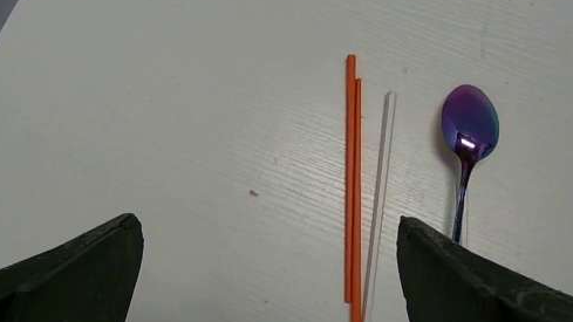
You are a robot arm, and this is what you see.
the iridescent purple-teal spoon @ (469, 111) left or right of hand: right
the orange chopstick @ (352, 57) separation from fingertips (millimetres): 246
